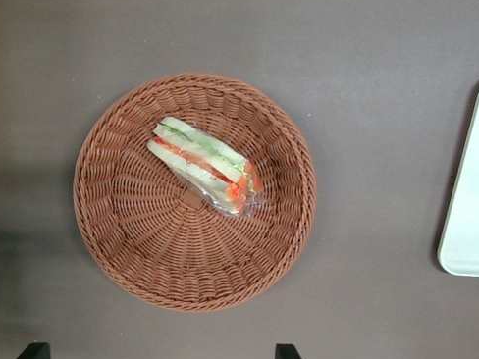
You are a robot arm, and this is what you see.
Query: Width across the basket at pixel (133,253), please. (Unit: centimeters)
Result: My estimate is 29.5 centimeters.
Query: Who's closer to the camera, the basket at pixel (133,253) or the sandwich at pixel (207,167)?
Result: The sandwich is closer.
